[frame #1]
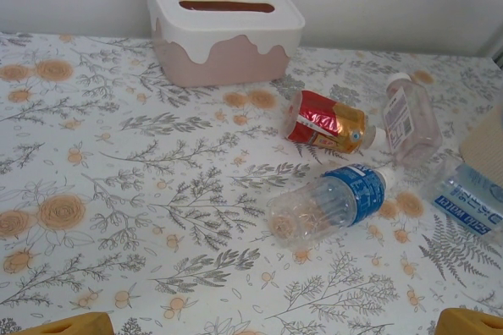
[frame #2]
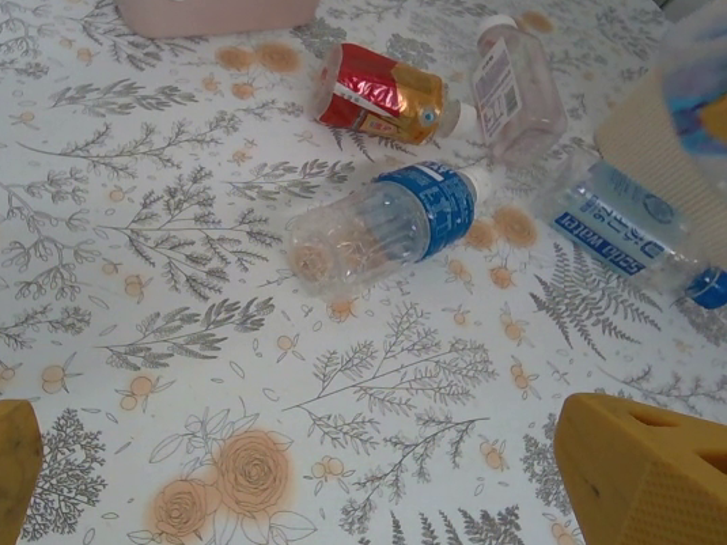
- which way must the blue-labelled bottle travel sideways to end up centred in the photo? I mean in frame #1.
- Left.
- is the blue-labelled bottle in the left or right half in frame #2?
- Right.
